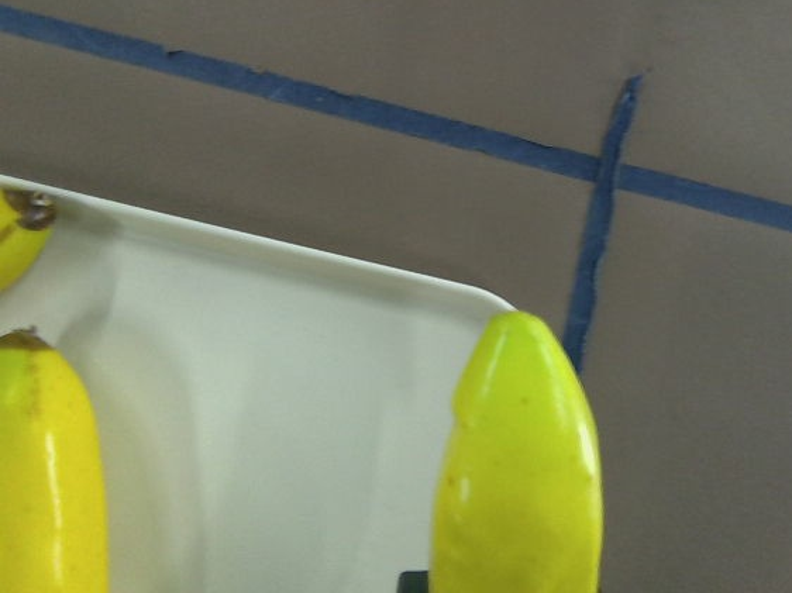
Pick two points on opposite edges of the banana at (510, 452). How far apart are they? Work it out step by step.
True size ~ 3.3 cm
Edge pixels: (446, 452), (598, 452)
Size in pixels = 598 - 446 = 152 px
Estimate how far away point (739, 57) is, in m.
0.252
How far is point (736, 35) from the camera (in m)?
0.253
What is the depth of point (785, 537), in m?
0.238
